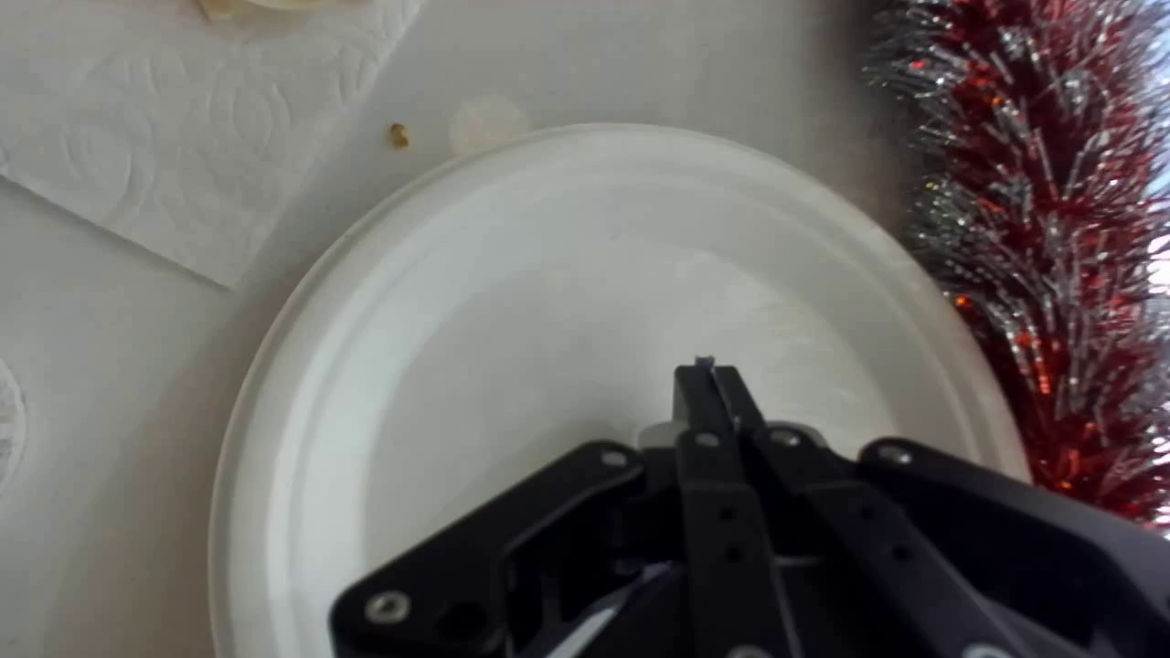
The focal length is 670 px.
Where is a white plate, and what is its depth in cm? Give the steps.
Position in the image: (611, 249)
Opposite edges: (224, 447), (918, 269)
Size in pixels = √((918 - 224)² + (447 - 269)²) = 716 px
Actual size ≈ 20.1 cm
Depth = focal length · actual size / size in pixels = 670 · 20.1 / 716 = 18.8 cm
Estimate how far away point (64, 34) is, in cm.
19.2
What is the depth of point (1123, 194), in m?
0.200
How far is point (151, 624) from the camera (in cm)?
17.4
